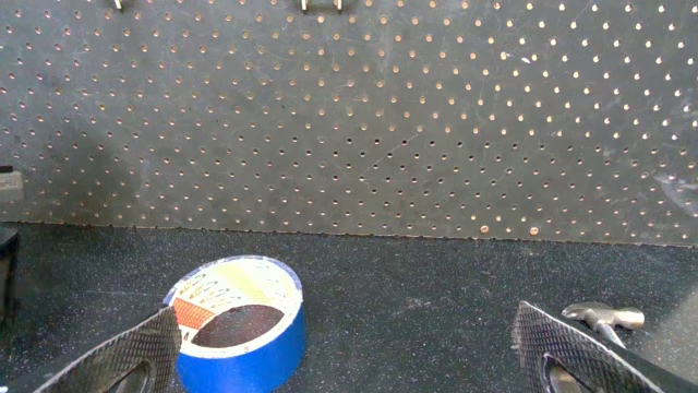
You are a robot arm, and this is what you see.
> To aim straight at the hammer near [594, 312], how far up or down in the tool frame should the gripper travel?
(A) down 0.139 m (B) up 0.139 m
(A)
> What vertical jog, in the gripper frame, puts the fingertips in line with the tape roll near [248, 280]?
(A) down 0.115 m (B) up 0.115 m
(A)
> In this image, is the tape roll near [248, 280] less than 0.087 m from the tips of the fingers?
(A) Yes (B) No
(B)
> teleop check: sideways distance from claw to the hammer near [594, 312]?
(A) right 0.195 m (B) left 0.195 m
(A)
